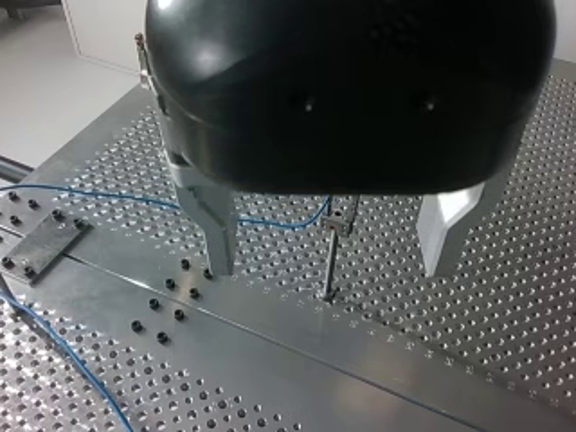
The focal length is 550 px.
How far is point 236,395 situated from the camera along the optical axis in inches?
19.87

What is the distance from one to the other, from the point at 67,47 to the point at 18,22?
0.32 metres

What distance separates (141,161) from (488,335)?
1.567 feet

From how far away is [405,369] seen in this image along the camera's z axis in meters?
0.53

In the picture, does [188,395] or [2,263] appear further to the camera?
[2,263]

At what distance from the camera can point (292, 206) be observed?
68.3 cm

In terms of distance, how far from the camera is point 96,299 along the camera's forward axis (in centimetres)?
57.4

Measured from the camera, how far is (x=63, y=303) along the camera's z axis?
56.9cm

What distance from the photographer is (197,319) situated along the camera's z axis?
561 millimetres

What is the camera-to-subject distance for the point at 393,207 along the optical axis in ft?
2.25

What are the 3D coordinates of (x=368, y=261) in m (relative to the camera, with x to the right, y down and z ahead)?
(0.091, 0.052, 0.623)

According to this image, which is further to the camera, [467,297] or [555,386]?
[467,297]

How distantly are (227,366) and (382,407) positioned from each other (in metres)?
0.15

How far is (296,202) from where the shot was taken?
2.250ft

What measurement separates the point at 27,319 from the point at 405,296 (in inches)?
15.48

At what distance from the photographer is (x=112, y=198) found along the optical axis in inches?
26.73

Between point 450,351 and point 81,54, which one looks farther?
point 81,54

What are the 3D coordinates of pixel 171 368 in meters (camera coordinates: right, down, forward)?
(-0.111, 0.146, 0.522)

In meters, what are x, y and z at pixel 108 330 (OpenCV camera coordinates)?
(-0.180, 0.115, 0.548)

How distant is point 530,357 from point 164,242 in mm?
409

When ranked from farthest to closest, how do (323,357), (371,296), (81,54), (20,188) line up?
1. (81,54)
2. (20,188)
3. (371,296)
4. (323,357)

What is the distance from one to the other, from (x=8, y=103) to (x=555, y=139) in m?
1.84

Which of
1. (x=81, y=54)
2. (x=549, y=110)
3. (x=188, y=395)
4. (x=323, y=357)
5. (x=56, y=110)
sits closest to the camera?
(x=188, y=395)
